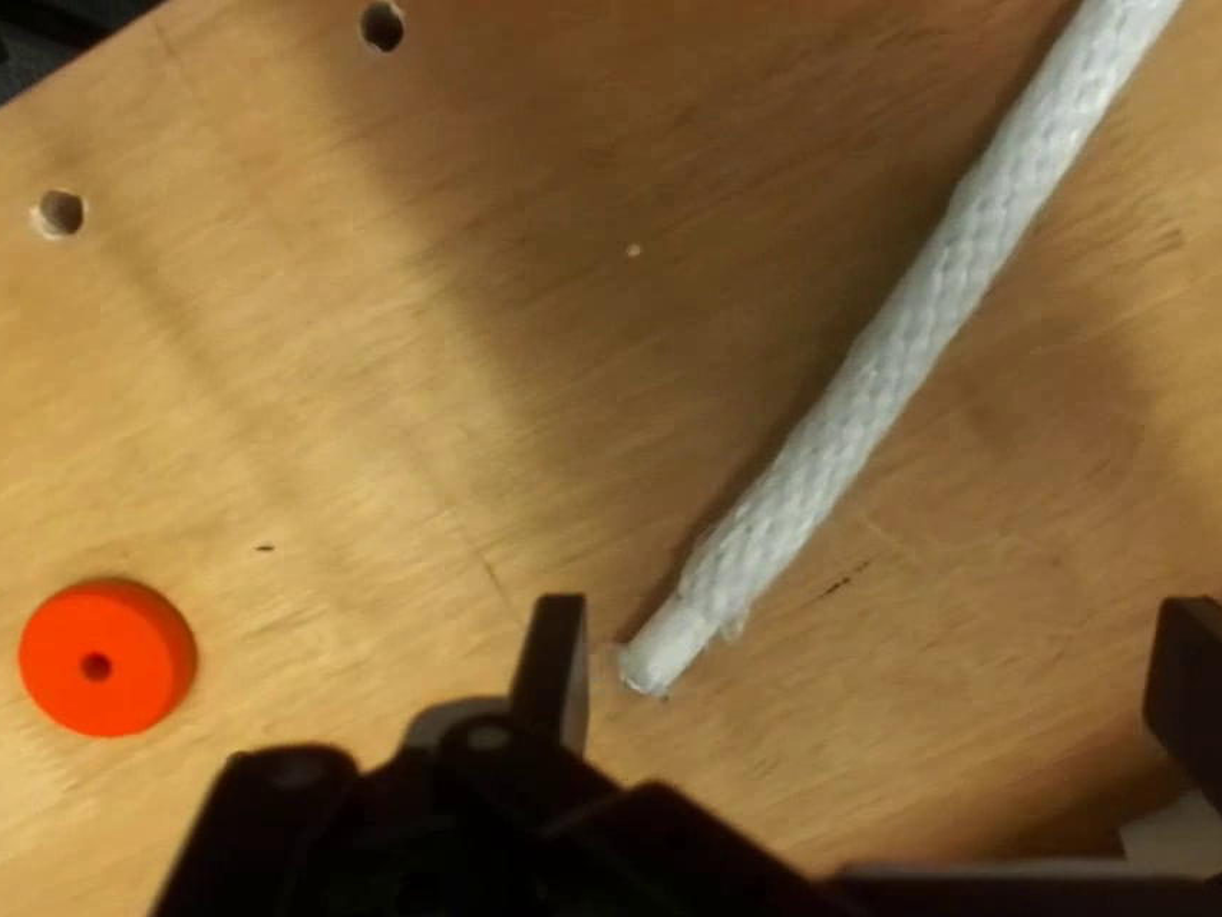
The width across the orange disc works out to 4 centimetres.
